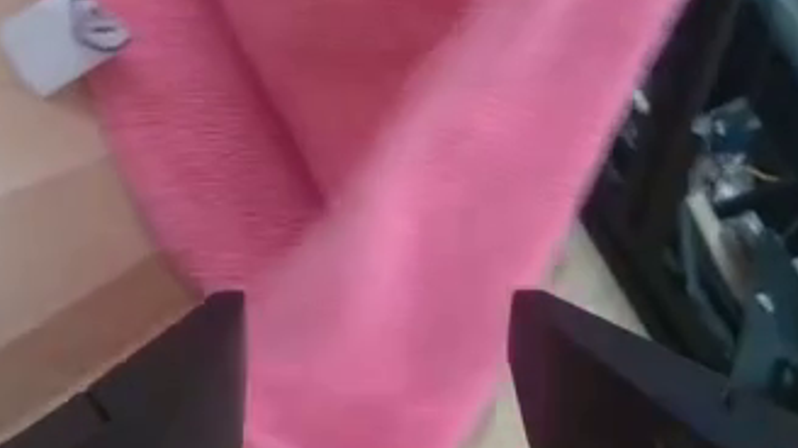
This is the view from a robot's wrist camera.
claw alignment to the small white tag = left by 2.7 in; up by 0.9 in
